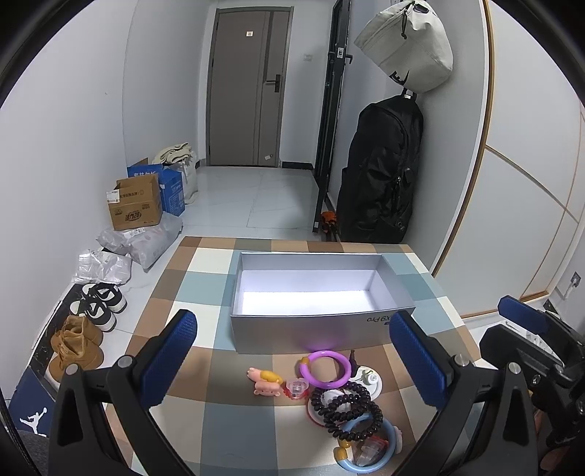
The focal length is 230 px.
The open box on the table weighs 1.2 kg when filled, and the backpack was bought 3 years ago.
Measure pixel x=176, y=168 to the matt silver cardboard box at x=307, y=329, straight line.
Answer:
1.44m
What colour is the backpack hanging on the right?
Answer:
Black
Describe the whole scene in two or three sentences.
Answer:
A table with a patchwork-patterned cover stands in a white-walled hallway, holding an open box and a small pile of rings and other little items. Behind it, a backpack and a pale bag hang on the right, while boxes, plastic bags and shoes sit on the floor to the left. A closed door is at the far end, and dark gripper fingers show at the edges of the view.
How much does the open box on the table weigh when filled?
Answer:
1.2 kg
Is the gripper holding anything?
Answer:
No, the gripper is open and isn't holding anything.
Estimate the depth separation of the checked cloth at x=204, y=278 relative to the matt silver cardboard box at x=307, y=329.
Answer:
0.11m
